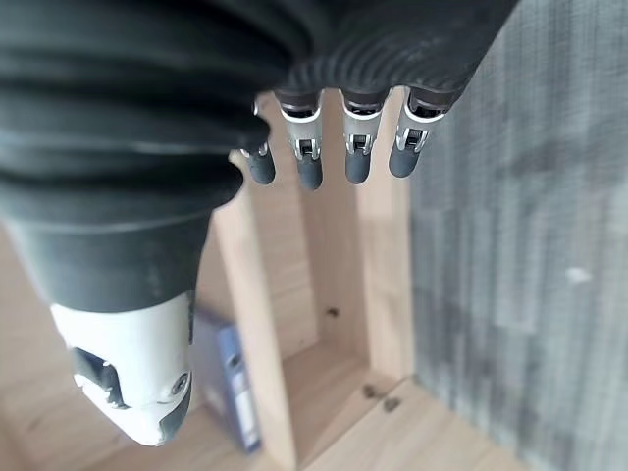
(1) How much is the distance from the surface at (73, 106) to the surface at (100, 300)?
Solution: Roughly 0.036 metres in a straight line.
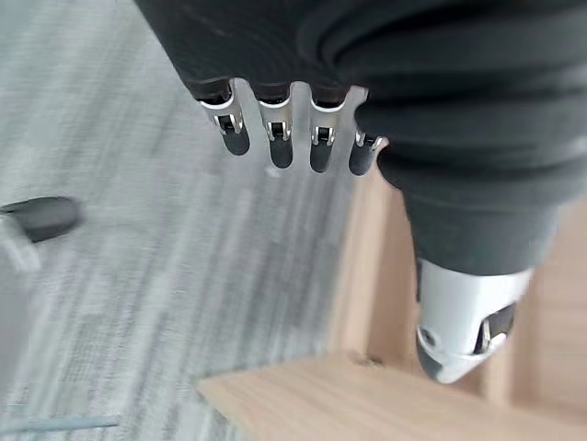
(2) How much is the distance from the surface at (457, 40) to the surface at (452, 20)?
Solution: Roughly 0.003 metres in a straight line.
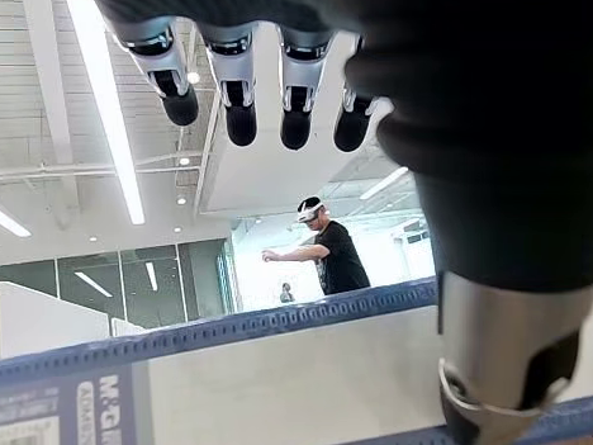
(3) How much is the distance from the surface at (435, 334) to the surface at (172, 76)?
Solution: Roughly 0.134 metres in a straight line.
